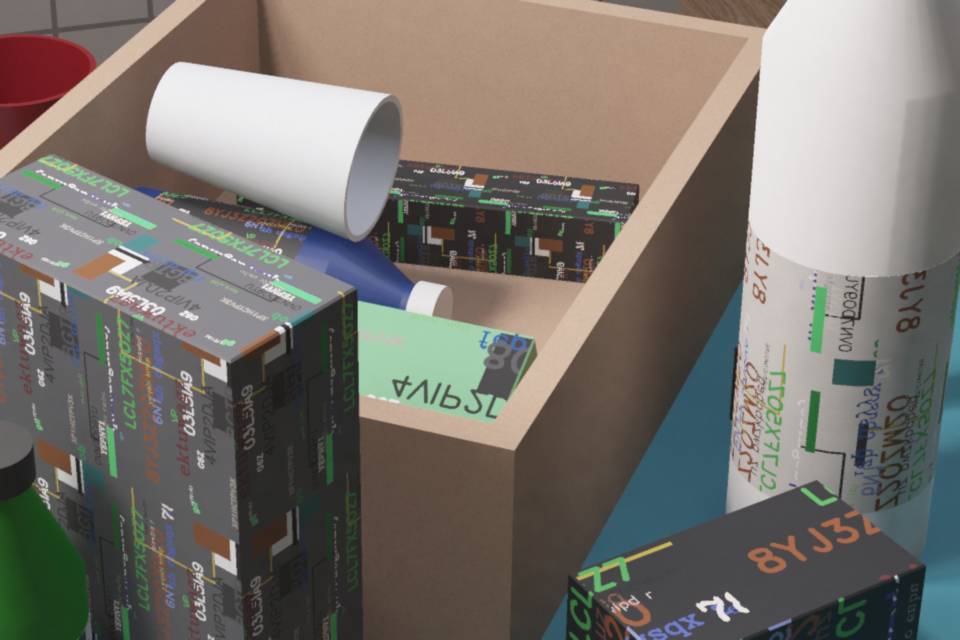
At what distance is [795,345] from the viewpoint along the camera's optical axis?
0.99m

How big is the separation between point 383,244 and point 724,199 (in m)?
0.19

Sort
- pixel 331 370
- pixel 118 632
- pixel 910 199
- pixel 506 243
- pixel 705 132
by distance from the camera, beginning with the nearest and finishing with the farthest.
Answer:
pixel 331 370 < pixel 118 632 < pixel 910 199 < pixel 705 132 < pixel 506 243

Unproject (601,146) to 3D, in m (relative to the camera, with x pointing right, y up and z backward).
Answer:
(0.064, 0.091, -1.300)

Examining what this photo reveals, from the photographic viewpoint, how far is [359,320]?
105.6 centimetres

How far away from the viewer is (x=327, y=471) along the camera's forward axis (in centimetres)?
83.5

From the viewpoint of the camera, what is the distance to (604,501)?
3.537 feet

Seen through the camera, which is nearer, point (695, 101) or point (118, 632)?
point (118, 632)

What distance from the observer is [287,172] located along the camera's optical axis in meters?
1.13

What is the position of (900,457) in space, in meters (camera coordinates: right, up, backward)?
(0.174, -0.057, -1.020)

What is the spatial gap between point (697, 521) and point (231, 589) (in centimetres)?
32.2

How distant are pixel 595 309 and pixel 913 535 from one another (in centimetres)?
17.3

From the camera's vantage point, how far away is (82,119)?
1166 millimetres

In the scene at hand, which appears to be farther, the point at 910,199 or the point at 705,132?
the point at 705,132

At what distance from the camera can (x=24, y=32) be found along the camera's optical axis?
1.52 m

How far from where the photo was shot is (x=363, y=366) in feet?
3.41

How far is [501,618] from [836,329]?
176 mm
